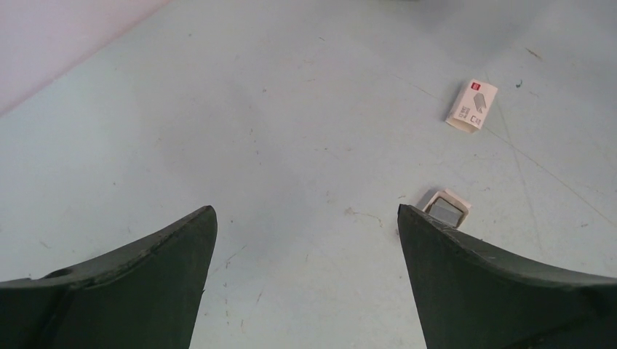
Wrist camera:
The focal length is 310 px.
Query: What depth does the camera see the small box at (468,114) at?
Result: 12.7 inches from the camera.
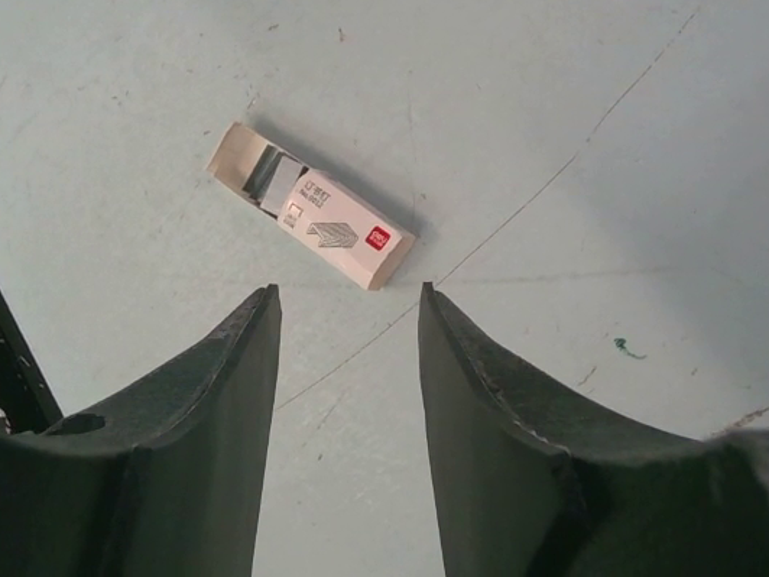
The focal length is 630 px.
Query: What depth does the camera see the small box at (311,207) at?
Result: 10.8 inches from the camera.
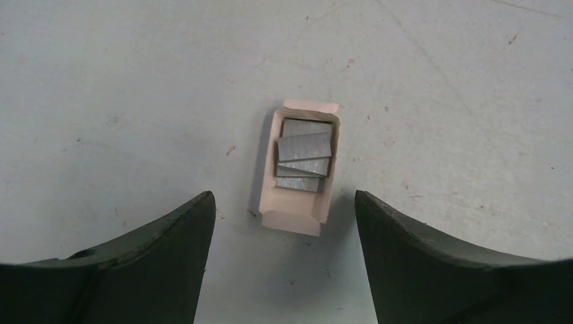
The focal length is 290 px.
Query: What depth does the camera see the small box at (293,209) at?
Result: 6.1 inches from the camera.
